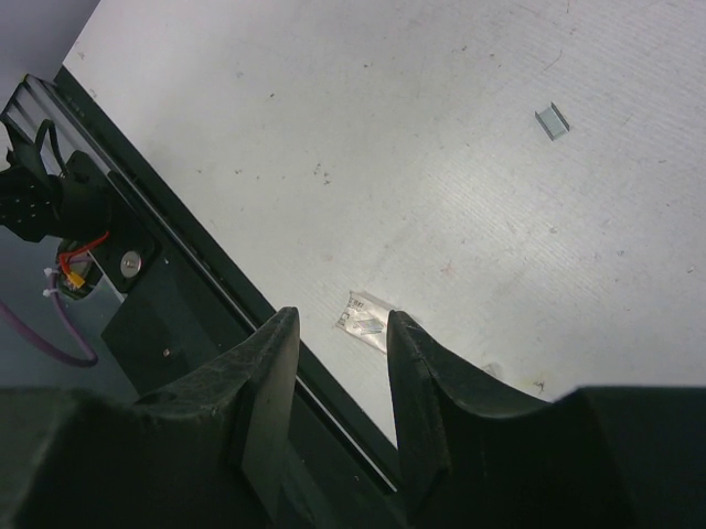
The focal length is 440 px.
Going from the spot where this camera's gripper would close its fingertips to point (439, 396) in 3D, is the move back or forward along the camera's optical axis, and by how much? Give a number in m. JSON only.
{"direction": "back", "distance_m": 0.075}

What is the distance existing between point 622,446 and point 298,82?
16.70 inches

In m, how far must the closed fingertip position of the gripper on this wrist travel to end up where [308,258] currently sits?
0.230

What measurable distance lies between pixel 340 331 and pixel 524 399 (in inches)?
11.24

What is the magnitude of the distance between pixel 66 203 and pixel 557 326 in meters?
0.453

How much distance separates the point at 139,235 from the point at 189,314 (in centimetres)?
10.7

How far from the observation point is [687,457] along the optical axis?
0.101ft

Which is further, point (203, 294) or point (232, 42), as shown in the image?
point (232, 42)

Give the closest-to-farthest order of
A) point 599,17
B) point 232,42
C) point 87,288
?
point 599,17 → point 232,42 → point 87,288

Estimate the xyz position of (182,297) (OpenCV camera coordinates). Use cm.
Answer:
(-16.7, 3.4, 42.9)

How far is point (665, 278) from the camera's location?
0.266 meters

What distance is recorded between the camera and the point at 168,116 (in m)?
0.478

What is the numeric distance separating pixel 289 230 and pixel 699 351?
11.98 inches

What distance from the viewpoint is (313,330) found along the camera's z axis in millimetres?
363

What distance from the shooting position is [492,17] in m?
0.337

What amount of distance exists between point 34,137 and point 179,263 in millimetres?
331

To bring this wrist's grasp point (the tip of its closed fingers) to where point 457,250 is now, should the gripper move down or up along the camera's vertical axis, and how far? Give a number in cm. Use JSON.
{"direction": "up", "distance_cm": 2.8}

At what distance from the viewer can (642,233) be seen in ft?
0.901

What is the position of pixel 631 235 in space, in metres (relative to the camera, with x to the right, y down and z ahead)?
(0.181, -0.018, 0.277)

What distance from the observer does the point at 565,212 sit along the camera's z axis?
0.969 feet

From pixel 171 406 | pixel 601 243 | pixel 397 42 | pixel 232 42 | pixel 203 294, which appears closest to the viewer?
pixel 171 406

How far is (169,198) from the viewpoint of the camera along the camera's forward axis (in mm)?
461

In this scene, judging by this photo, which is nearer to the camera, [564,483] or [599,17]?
[564,483]

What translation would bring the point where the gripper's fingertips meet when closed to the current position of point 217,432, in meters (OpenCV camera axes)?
(-0.015, 0.004, -0.092)

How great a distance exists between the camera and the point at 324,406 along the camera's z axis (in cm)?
35.2

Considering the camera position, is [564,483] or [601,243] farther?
[601,243]

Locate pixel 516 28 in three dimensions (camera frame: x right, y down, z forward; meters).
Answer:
(0.127, -0.179, 0.328)
